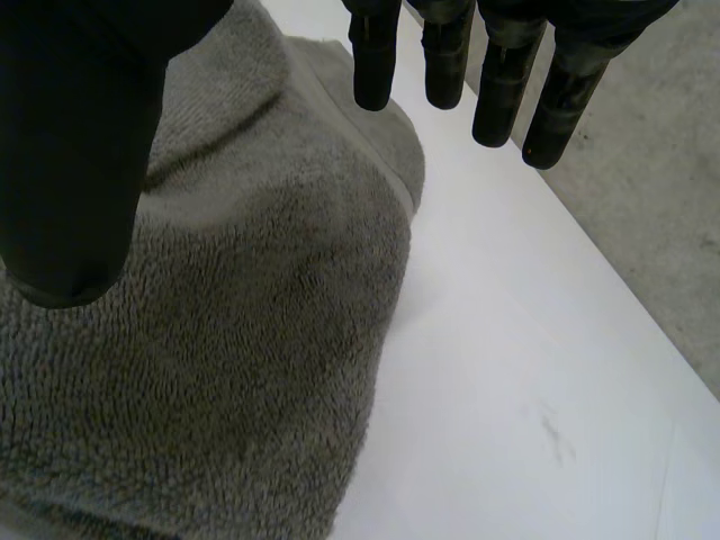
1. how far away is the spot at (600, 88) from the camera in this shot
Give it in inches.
22.8 inches.
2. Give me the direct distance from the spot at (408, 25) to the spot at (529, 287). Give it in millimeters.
I'd say 465 millimeters.
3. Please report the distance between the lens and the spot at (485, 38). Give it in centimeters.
Somewhere near 65.1 centimeters.
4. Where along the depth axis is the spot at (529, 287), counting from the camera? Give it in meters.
I'd estimate 0.428 meters.
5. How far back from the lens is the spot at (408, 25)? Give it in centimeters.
Maybe 67.1 centimeters.
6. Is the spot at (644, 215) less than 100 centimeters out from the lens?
yes
